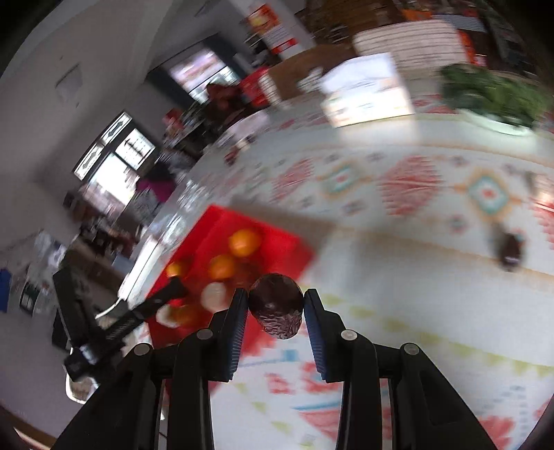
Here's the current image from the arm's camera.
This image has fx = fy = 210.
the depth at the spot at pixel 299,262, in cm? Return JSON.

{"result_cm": 20.0}

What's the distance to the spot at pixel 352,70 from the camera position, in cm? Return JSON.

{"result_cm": 24.3}

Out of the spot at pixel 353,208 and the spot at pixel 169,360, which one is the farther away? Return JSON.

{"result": "spot at pixel 353,208"}

